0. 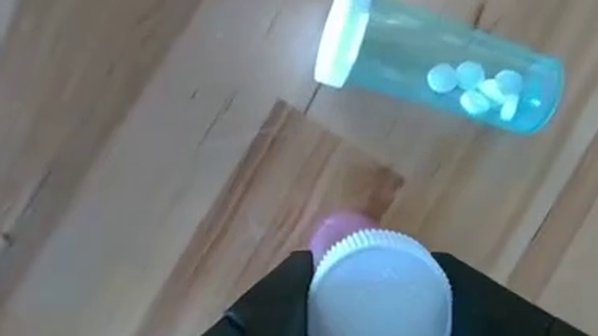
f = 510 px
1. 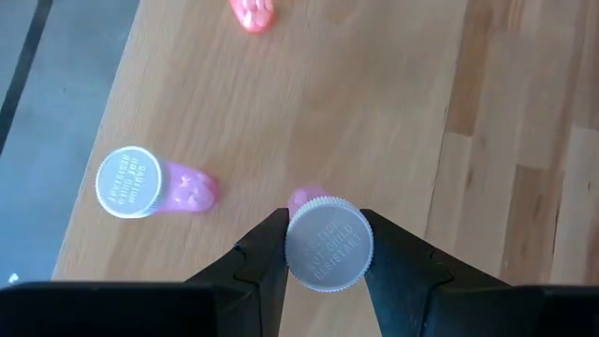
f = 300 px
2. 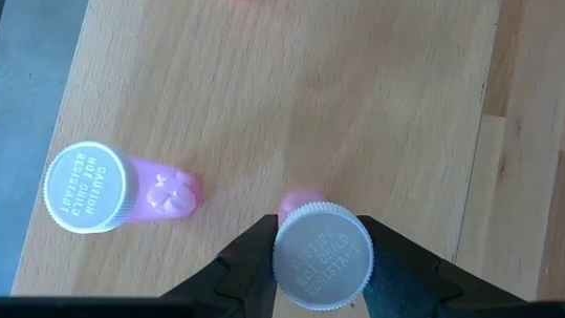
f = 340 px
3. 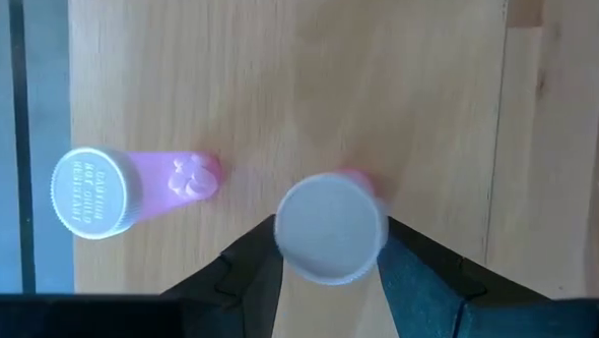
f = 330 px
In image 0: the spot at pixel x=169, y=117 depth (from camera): 14.8 cm
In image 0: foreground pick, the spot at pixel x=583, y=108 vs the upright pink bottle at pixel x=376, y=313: the upright pink bottle at pixel x=376, y=313
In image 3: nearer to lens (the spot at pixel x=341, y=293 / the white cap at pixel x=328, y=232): the white cap at pixel x=328, y=232
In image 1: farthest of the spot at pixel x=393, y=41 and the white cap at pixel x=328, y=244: the spot at pixel x=393, y=41
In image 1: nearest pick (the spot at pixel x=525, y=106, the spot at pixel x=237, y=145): the spot at pixel x=237, y=145
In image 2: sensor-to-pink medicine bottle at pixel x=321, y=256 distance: 8.5 cm
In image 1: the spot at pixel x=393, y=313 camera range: 7.7 cm
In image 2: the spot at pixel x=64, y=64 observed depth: 129.7 cm
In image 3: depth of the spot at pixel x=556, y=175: 24.9 cm
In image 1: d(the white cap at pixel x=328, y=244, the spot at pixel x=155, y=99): 14.7 cm
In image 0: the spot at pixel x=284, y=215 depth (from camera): 15.2 cm
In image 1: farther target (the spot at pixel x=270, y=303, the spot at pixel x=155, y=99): the spot at pixel x=155, y=99
